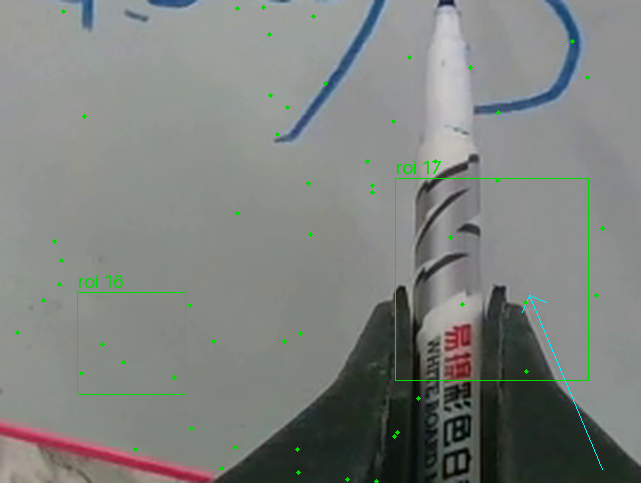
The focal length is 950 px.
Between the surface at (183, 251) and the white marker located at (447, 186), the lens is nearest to the white marker located at (447, 186).
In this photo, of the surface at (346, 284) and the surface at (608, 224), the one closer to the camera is the surface at (608, 224).
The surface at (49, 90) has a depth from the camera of 24.7 centimeters.
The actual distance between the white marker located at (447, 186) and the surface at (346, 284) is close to 12.1 centimeters.
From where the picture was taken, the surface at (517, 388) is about 10.5 centimeters away.
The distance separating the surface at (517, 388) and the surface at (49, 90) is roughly 17.5 centimeters.
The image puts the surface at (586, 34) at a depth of 19.7 centimeters.
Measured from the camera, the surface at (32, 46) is 24.0 centimeters away.
